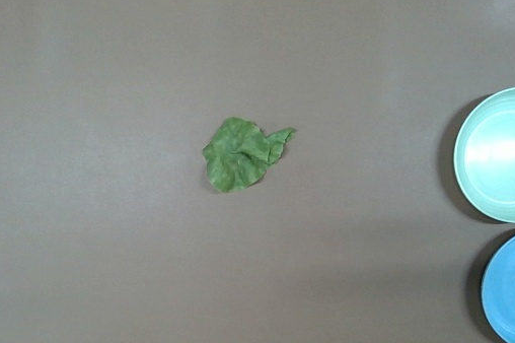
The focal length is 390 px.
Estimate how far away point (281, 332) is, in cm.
61.4
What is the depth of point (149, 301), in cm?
61.3
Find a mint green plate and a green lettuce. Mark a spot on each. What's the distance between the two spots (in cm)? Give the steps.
Mint green plate: pixel (511, 140), depth ≈ 58.5 cm
Green lettuce: pixel (238, 154), depth ≈ 58.5 cm
Gap across the image ≈ 41.0 cm
Depth gap = 58.5 − 58.5 = 0.0 cm
Total distance = √(gap across the image² + depth gap²) = √(41.0² + 0.0²) = 41.0 cm
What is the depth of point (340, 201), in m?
0.600
